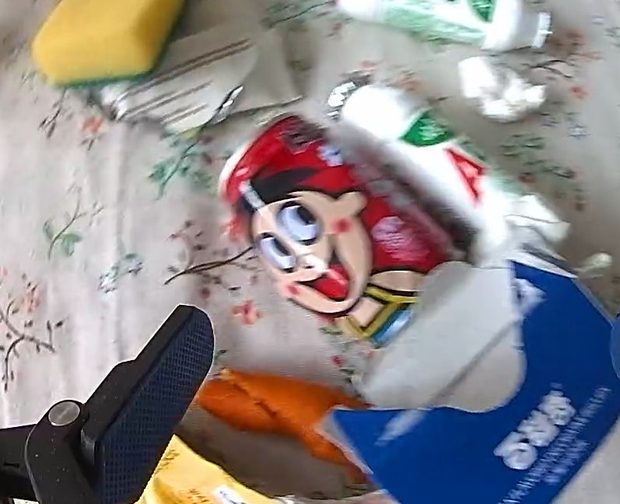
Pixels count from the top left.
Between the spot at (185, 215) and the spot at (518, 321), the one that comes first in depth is the spot at (518, 321).
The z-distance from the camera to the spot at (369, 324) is 166 millimeters.
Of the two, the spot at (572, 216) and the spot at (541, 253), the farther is the spot at (572, 216).
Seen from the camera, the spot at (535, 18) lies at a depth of 215 millimeters.
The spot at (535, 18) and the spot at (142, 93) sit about 210 millimeters from each other.
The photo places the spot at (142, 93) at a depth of 213 millimeters.
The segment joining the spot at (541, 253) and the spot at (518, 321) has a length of 34 millimeters.
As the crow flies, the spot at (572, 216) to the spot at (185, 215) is 190 millimeters.
